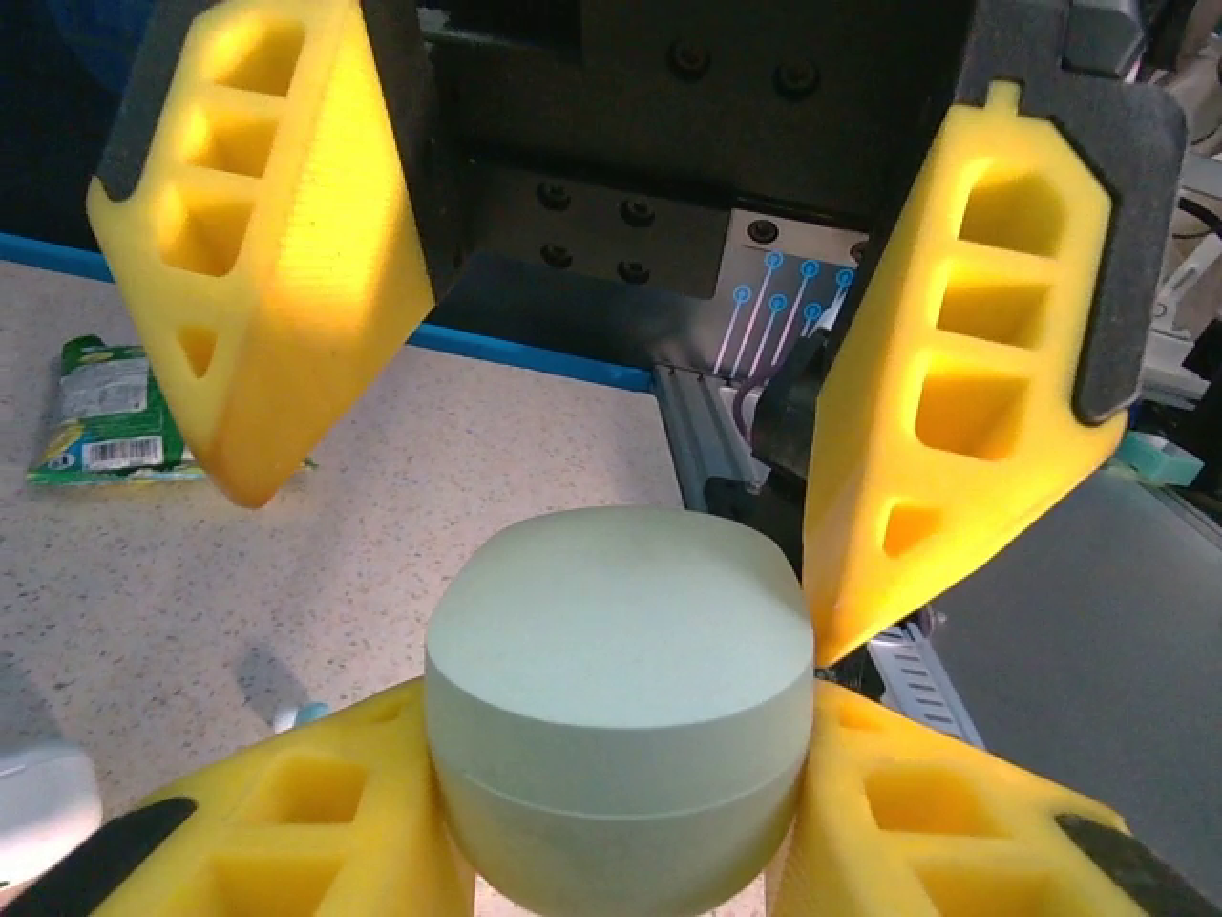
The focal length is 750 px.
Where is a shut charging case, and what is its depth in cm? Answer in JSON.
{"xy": [611, 669], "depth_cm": 6.5}
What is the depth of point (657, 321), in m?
0.711
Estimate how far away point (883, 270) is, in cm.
9.0
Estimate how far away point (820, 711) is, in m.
0.079
